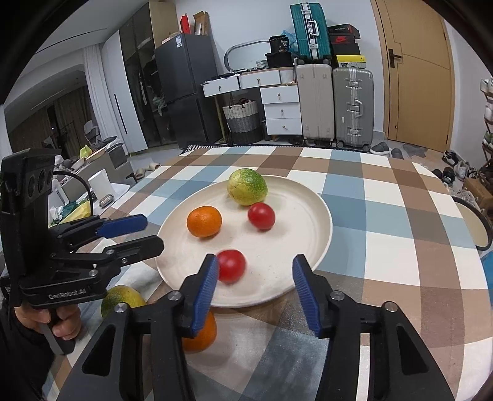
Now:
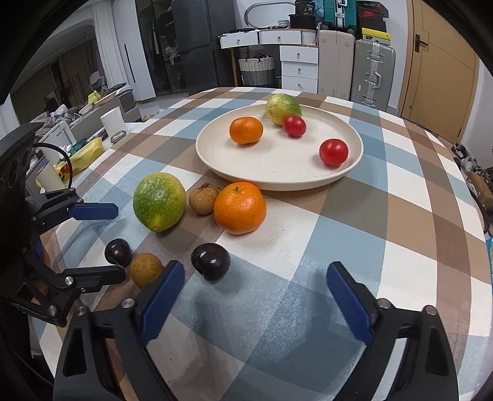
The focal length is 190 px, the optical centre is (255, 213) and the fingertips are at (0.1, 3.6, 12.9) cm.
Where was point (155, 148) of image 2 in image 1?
[128, 233]
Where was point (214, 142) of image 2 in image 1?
[177, 234]
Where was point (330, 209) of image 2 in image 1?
[290, 317]
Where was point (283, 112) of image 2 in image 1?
[244, 193]
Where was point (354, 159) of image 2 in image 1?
[323, 248]
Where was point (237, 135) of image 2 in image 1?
[194, 230]
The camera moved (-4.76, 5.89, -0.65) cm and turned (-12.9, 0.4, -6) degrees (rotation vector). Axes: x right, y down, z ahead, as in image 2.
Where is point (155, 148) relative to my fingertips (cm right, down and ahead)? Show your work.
Same point in image 1: (128, 233)
Lens distortion: too large to triangulate
Estimated depth ≈ 26.7 cm
Right of the camera ≈ -16.6 cm
Down from the camera ≈ -10.8 cm
From the fingertips = (right, down, depth) - fingertips = (-16.6, -10.8, 26.7) - (0.1, 3.6, 12.9) = (-16.7, -14.4, 13.8) cm
Is that point where the fingertips would close? no
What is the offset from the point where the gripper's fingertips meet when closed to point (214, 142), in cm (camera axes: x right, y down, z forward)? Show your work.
Same point in image 1: (177, 234)
Lens distortion: too large to triangulate
Estimated depth ≈ 23.2 cm
Right of the camera ≈ -5.3 cm
Down from the camera ≈ -9.3 cm
From the fingertips = (right, down, depth) - fingertips = (-5.3, -9.3, 23.2) - (0.1, 3.6, 12.9) = (-5.4, -12.9, 10.3) cm
Is that point where the fingertips would close? no
